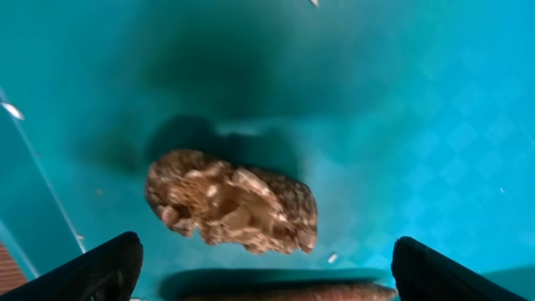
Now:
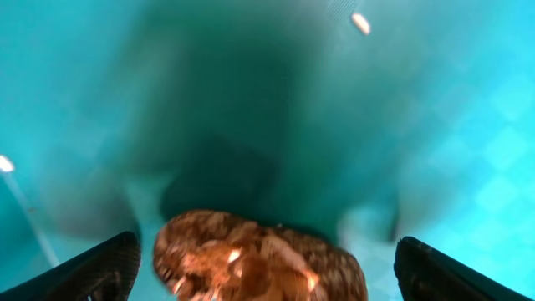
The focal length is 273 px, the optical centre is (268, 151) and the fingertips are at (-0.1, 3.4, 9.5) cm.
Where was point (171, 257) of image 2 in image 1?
[160, 187]
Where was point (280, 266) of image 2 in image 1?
[248, 193]
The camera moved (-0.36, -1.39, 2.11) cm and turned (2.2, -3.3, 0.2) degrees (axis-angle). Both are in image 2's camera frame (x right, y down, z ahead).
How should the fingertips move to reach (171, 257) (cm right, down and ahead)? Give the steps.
Match in image 1: (160, 187)
Lens distortion: small
Corrected for the turn = (160, 187) rotated by (-2.2, 3.3, -0.2) degrees = (177, 197)
Parallax in y = 197 - 257 = -60 px
Pixels from centre = 197 - 151 = 46 px
Depth = (focal length * move down - pixels from centre * move ahead) / parallax = (273 * (-1.39) - 46 * 2.11) / (-60) = (-379.47 - 97.06) / (-60) = -476.53 / (-60) = 7.9 cm
Right of the camera = (x - centre x) * depth / focal length = (171 - 268) * 7.9 / 273 = -2.8 cm
Down from the camera = (y - centre y) * depth / focal length = (257 - 151) * 7.9 / 273 = 3.1 cm
Offset = (right, down, depth) - fingertips = (-2.8, 3.1, 7.9) - (-0.1, 3.4, 9.5) = (-2.7, -0.3, -1.6) cm
If I closed now, would that point be between the fingertips? maybe
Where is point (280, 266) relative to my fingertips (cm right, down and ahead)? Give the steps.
Match in image 1: (248, 193)
Lens distortion: small
Corrected for the turn = (248, 193) rotated by (-2.2, 3.3, -0.2) degrees = (264, 204)
Parallax in y = 204 - 266 = -62 px
Pixels from centre = 204 - 151 = 53 px
Depth = (focal length * move down - pixels from centre * move ahead) / parallax = (273 * (-1.39) - 53 * 2.11) / (-62) = (-379.47 - 111.83) / (-62) = -491.3 / (-62) = 7.9 cm
Right of the camera = (x - centre x) * depth / focal length = (280 - 268) * 7.9 / 273 = 0.3 cm
Down from the camera = (y - centre y) * depth / focal length = (266 - 151) * 7.9 / 273 = 3.3 cm
Offset = (right, down, depth) - fingertips = (0.3, 3.3, 7.9) - (-0.1, 3.4, 9.5) = (0.4, -0.1, -1.6) cm
If I closed now, would that point be between the fingertips? yes
